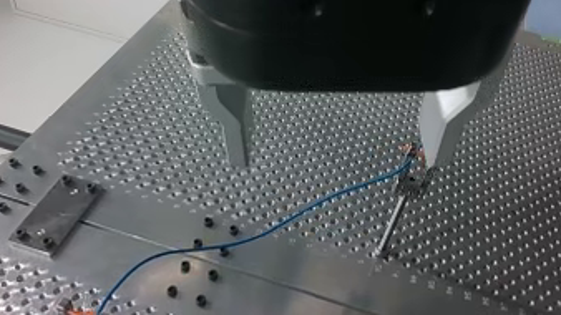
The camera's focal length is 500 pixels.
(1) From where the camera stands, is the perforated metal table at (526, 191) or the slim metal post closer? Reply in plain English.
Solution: The closer one is the slim metal post.
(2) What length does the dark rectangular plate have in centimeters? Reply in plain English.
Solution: Approximately 9.5 cm.
